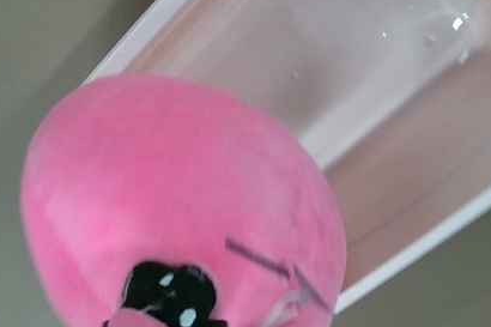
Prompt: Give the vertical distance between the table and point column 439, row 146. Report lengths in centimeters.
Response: It's 6.5 cm up.

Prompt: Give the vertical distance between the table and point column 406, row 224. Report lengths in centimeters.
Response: It's 11.8 cm up.

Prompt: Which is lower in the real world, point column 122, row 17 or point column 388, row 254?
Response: It's point column 122, row 17.

